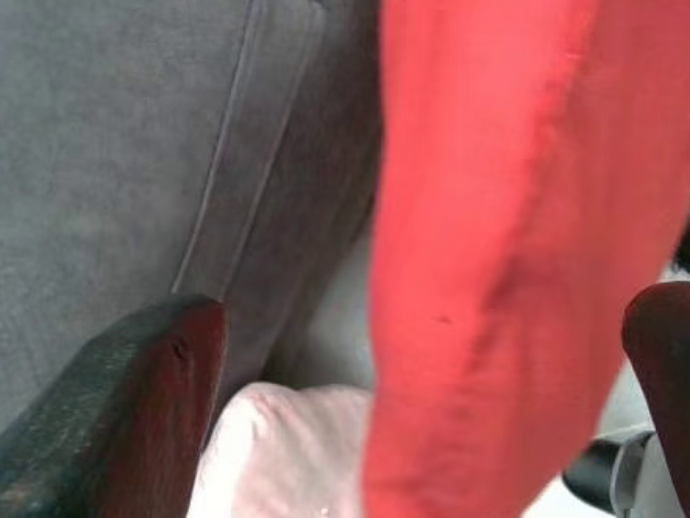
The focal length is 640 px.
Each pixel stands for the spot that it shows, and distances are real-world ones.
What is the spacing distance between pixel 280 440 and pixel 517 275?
34.9 centimetres

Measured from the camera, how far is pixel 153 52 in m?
0.375

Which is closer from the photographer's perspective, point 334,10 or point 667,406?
point 667,406

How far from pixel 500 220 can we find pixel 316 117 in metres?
0.339

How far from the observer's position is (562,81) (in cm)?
11.2

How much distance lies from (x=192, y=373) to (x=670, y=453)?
0.067 metres

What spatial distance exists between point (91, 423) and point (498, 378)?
8.4 centimetres

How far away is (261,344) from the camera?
477 millimetres

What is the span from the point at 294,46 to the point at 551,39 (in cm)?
31.7

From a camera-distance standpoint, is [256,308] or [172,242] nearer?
[172,242]

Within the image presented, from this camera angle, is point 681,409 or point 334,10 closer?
point 681,409

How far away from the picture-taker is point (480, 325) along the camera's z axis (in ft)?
0.394

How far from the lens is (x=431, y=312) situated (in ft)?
0.400

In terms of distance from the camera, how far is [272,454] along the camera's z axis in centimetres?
42.4

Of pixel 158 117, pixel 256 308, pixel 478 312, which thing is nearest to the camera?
pixel 478 312

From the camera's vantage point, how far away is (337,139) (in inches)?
18.48

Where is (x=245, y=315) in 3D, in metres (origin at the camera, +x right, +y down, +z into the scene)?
(-0.069, 0.040, 0.445)

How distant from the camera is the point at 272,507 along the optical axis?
0.417 meters

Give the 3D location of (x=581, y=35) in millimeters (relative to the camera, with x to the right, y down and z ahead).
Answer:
(42, -40, 111)

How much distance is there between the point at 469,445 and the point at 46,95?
333 mm

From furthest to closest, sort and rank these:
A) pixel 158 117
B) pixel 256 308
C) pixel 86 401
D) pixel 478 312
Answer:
pixel 256 308 > pixel 158 117 > pixel 478 312 > pixel 86 401

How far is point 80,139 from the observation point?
1.195 feet

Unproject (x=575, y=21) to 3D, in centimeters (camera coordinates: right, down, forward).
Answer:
(4.1, -4.2, 11.1)
